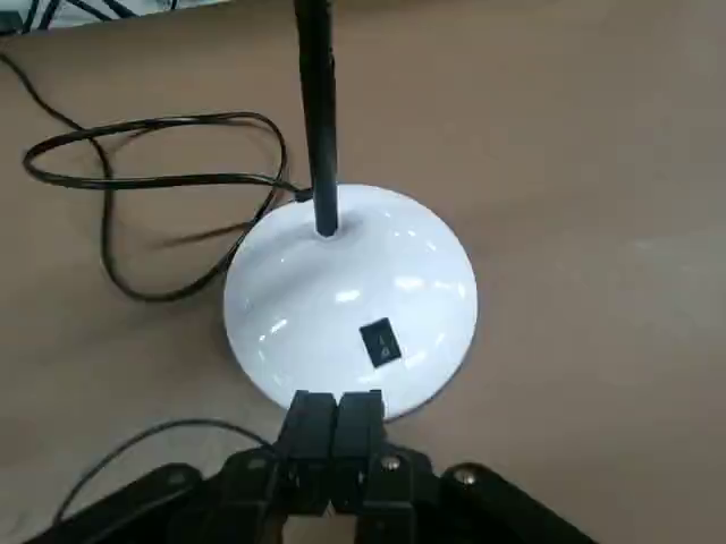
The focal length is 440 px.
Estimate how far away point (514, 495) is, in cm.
9.0
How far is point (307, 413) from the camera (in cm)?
12.7
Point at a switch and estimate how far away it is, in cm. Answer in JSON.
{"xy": [380, 343], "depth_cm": 22.4}
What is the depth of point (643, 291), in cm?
25.5
